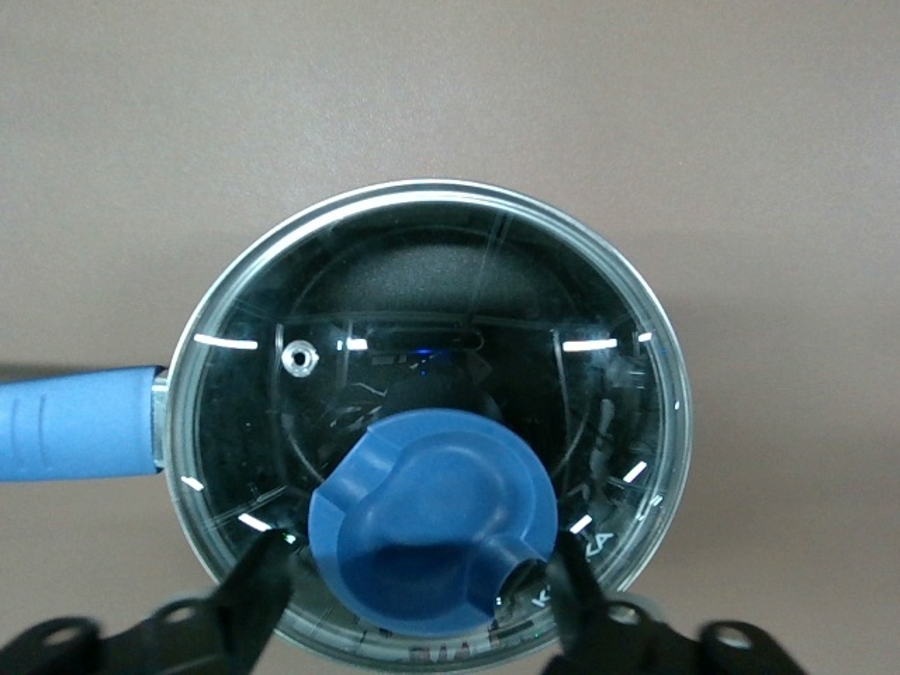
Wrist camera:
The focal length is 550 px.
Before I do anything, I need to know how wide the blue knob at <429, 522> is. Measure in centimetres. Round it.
Maybe 6 centimetres.
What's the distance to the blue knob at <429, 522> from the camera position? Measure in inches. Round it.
Approximately 5 inches.
